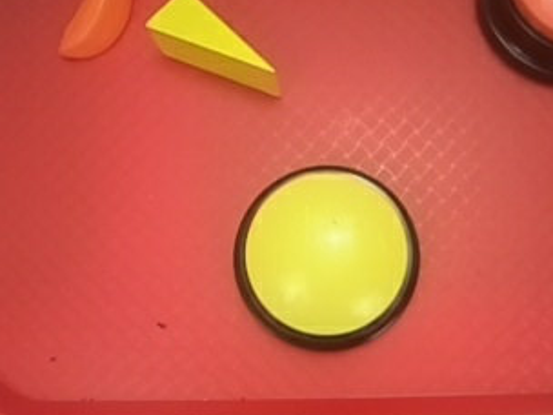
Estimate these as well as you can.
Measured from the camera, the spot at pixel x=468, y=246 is 300 millimetres away.
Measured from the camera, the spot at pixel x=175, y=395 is 299 millimetres away.
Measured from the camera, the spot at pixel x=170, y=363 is 303 millimetres away.
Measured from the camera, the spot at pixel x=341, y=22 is 328 millimetres away.
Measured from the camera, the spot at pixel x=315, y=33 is 328 millimetres away.
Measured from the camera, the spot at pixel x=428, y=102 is 316 millimetres away.
